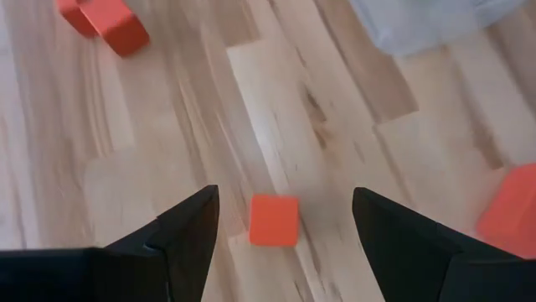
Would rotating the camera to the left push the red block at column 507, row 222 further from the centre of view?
yes

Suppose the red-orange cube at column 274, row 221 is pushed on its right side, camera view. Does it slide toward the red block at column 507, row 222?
no

